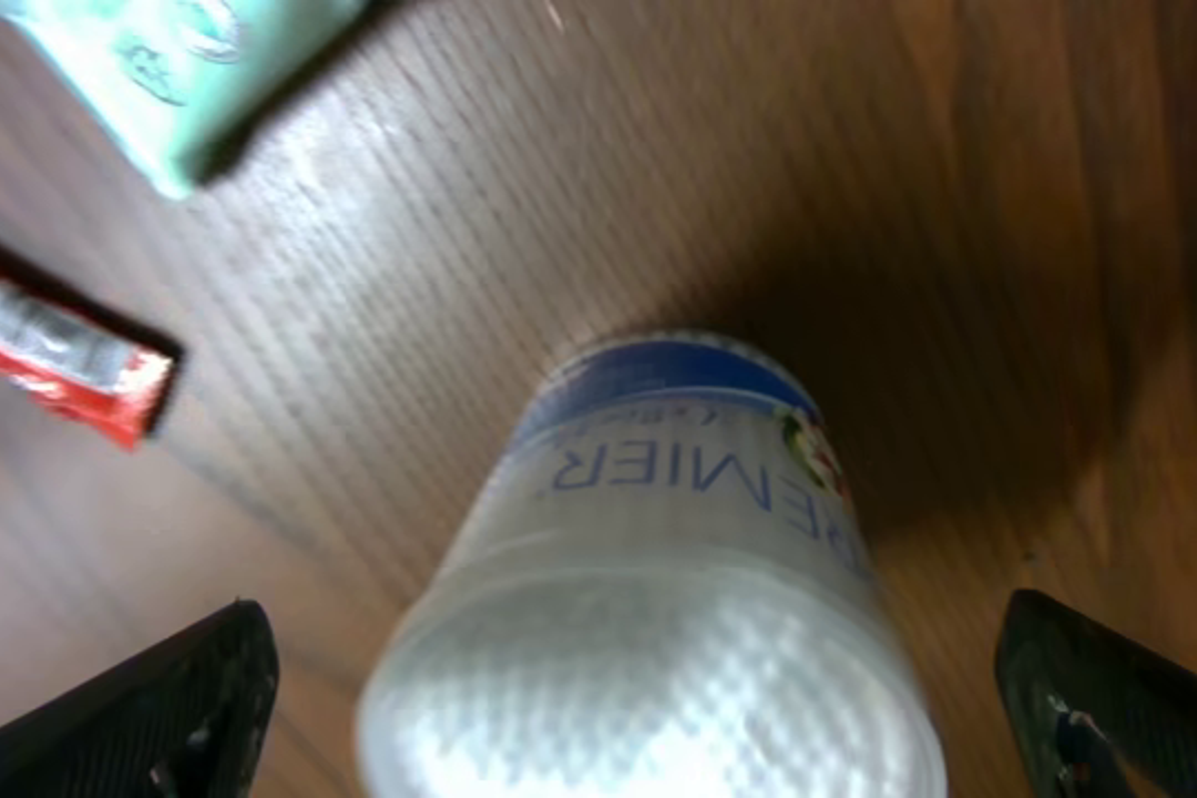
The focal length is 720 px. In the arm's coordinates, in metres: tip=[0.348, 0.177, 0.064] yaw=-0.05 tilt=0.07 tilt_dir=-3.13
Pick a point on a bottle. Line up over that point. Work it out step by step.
Bottle: pixel (650, 599)
Going straight down, the gripper lands at: (621, 659)
Offset right in the picture ≈ 0.003 m
Offset up in the picture ≈ 0.016 m
Picture right, in the arm's axes = (cos(yaw), sin(yaw)) = (cos(-0.05), sin(-0.05)) = (0.999, -0.050)
Picture up, in the arm's axes = (-sin(yaw), cos(yaw)) = (0.050, 0.999)
Move = offset right × picture right + offset up × picture up = 0.003 × (0.999, -0.050) + 0.016 × (0.050, 0.999) = (0.004, 0.016) m
Goal = tip + move = (0.348, 0.177) + (0.004, 0.016) = (0.352, 0.193) m
Distance to move = √(0.004² + 0.016²) = 0.016 m
Lined up to begin with (within 0.02 m)? 0.016 < 0.02, so yes
